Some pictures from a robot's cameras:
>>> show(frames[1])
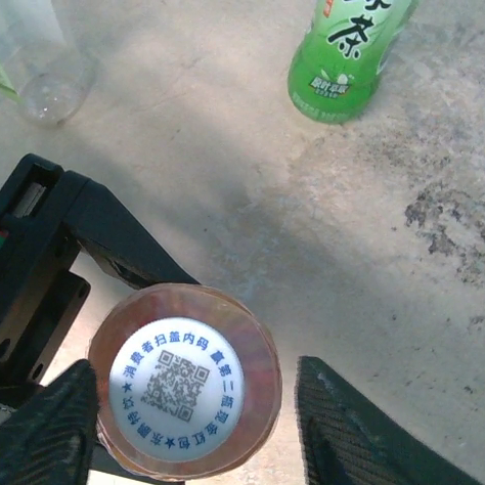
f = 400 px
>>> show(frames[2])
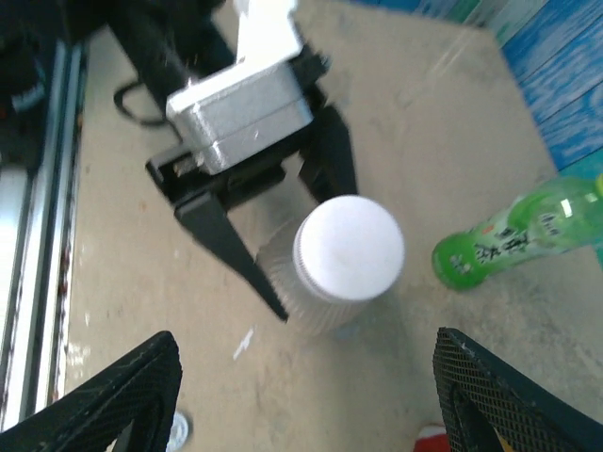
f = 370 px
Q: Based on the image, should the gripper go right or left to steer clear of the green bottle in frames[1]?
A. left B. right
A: A. left
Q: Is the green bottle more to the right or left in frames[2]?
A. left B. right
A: B. right
